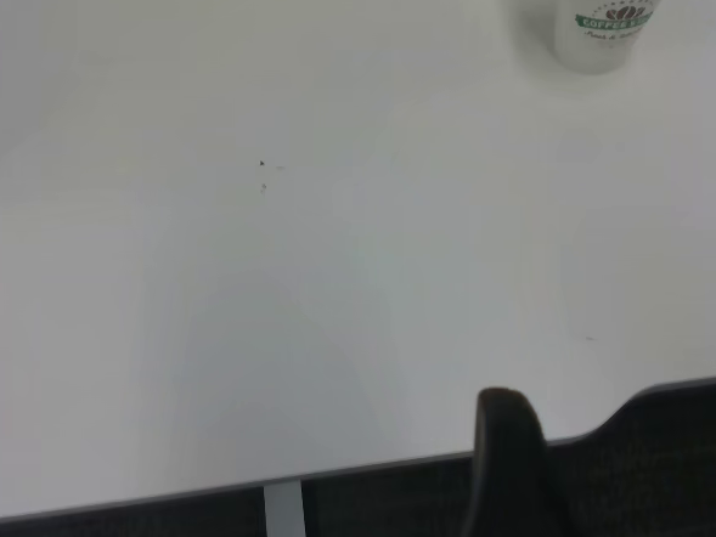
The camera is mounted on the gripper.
Estimate how far from the lens the surface at (35, 456) is. (Unit: cm) Round it. Answer in JSON.
Answer: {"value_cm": 48}
Please tell me the depth of the surface at (548, 269) as seen from the camera. (Unit: cm) Round it. Answer in JSON.
Answer: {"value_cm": 51}
Quick one: depth of the surface at (96, 254) (cm)? Round it. Answer in JSON.
Answer: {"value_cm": 54}
How far is the surface at (643, 15) from where the picture was taken (cm)? Round it. Answer in JSON.
Answer: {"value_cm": 52}
How far back from the lens is the surface at (609, 315) (cm)? Round it. Answer in JSON.
Answer: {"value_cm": 50}
Guess how far the surface at (535, 108) is from the lens. (Unit: cm) Round it. Answer in JSON.
Answer: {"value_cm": 57}
From the viewpoint of this shot, is the surface at (568, 298) under 30 cm away? Answer in JSON.
Answer: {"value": false}
